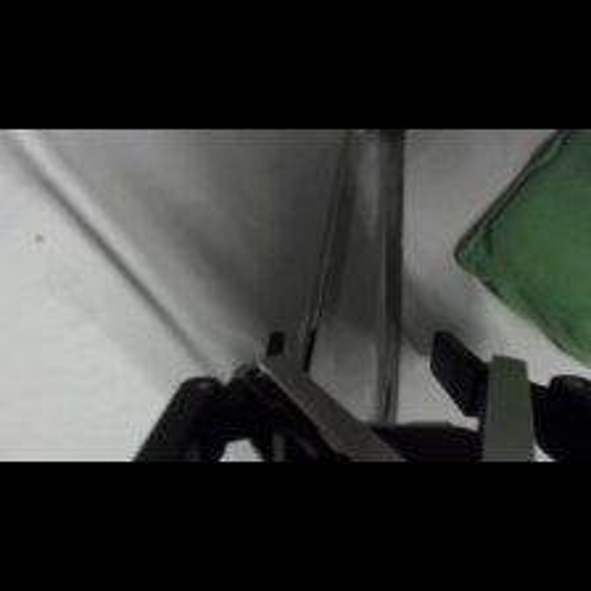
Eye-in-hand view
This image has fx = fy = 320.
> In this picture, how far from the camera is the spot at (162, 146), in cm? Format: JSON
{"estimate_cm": 14.3}
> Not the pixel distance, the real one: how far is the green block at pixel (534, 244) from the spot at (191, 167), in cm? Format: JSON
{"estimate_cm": 15.5}
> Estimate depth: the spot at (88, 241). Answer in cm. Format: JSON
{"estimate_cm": 15.7}
